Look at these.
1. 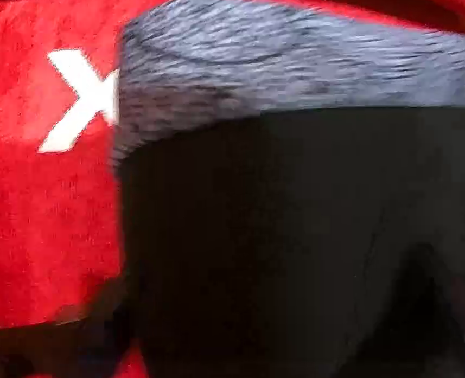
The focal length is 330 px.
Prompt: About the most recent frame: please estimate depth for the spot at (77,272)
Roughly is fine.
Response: 14 centimeters

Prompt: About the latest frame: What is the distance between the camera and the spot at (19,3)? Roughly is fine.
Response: 13 centimeters

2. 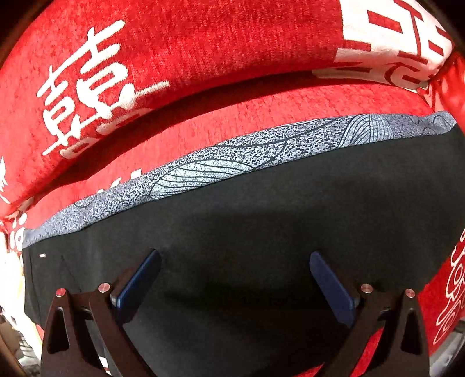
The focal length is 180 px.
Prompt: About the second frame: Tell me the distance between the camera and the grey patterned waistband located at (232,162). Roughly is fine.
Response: 13 centimeters

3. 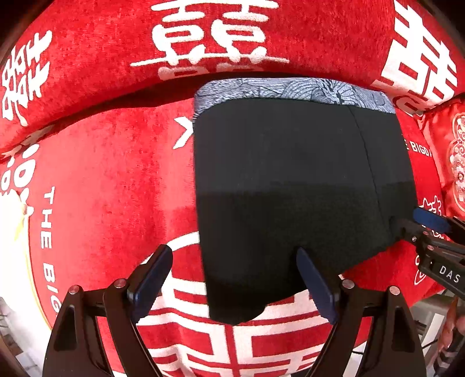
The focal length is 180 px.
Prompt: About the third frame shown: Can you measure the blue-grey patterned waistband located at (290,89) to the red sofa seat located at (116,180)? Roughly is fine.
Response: 22 centimeters

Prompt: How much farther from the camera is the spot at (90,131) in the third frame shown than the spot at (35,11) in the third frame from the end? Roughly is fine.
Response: 7 centimeters

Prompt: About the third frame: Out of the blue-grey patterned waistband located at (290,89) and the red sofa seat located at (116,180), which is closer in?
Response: the blue-grey patterned waistband

